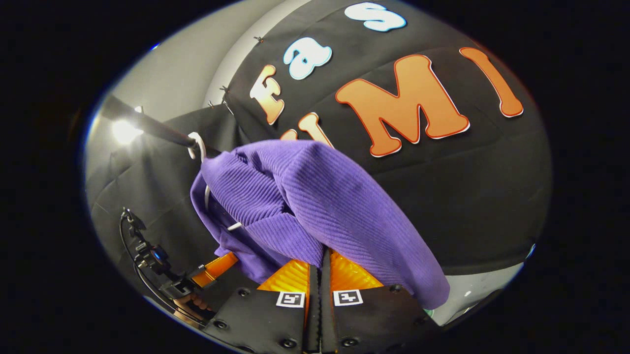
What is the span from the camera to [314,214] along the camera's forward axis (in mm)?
116

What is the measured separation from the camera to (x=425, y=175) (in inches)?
18.10

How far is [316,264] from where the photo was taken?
106mm

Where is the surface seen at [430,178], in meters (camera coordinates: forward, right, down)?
(0.454, 0.407, -0.011)

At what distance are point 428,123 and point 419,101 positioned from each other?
0.081 meters

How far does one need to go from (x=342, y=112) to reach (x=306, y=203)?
49.1 centimetres

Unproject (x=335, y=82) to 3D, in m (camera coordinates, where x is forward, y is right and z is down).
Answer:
(0.451, 0.067, -0.391)

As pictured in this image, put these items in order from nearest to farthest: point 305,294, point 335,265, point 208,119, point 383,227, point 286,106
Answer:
point 305,294 < point 335,265 < point 383,227 < point 286,106 < point 208,119

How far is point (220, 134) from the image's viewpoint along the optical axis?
2.924 ft

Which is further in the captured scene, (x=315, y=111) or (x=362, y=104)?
(x=315, y=111)

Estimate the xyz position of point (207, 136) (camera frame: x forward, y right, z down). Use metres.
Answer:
(0.812, -0.708, -0.326)

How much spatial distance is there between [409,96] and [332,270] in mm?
508

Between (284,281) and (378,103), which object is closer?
(284,281)

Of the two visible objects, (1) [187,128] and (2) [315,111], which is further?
(1) [187,128]

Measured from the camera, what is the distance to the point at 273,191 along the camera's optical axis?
5.57 inches

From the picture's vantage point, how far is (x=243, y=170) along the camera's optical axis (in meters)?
0.145

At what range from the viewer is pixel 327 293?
69 mm

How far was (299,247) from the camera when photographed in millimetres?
118

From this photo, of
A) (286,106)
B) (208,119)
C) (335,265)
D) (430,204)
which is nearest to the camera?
(335,265)

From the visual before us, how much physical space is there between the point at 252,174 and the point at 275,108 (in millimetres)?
670

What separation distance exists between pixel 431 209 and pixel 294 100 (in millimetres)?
779

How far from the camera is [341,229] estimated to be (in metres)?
0.117

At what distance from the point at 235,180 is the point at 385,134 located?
0.469 metres
